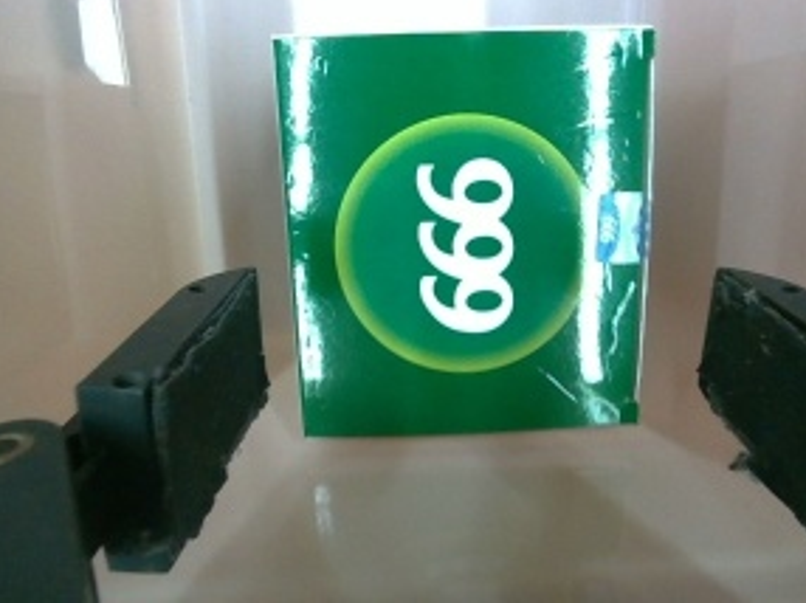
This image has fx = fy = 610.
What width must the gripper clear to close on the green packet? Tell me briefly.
The real width of the green packet is roughly 7.5 centimeters.
